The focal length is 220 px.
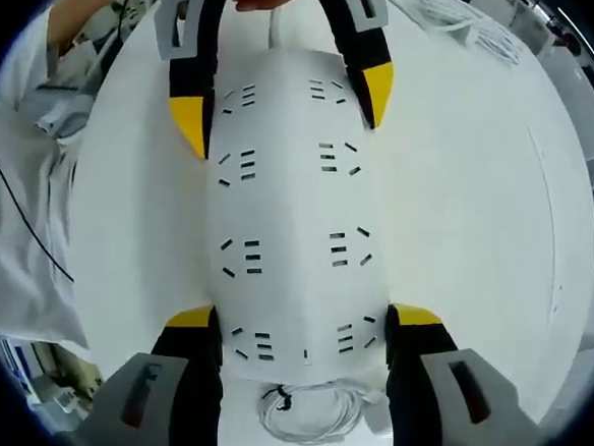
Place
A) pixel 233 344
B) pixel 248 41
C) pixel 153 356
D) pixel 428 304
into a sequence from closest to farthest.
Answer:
pixel 153 356 → pixel 233 344 → pixel 428 304 → pixel 248 41

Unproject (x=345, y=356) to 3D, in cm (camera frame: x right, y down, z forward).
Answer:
(2.3, 6.7, 9.0)

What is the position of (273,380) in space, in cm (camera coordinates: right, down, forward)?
(-1.3, 8.2, 9.0)

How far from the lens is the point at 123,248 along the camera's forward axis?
12.5 centimetres

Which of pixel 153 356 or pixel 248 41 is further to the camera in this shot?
pixel 248 41

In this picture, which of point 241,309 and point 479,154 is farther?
point 479,154

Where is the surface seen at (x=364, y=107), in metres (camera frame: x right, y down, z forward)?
(0.043, -0.074, 0.118)

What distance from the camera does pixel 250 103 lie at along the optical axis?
0.103m

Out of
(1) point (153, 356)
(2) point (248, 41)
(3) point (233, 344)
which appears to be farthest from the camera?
(2) point (248, 41)

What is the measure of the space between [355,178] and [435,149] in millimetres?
86

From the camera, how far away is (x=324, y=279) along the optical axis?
9.2cm

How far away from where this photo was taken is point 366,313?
0.096 meters

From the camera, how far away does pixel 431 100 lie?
134 millimetres

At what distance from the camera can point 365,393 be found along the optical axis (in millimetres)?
110

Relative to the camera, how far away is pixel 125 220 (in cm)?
12.7

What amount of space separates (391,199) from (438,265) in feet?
0.189

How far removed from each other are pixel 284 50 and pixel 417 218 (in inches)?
5.51

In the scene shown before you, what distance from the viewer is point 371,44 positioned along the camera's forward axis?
81mm

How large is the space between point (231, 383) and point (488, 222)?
231 mm

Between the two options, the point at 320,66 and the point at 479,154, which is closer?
the point at 320,66

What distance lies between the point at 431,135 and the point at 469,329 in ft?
0.517

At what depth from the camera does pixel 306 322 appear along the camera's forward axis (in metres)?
0.088

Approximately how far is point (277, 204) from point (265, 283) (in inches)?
1.42
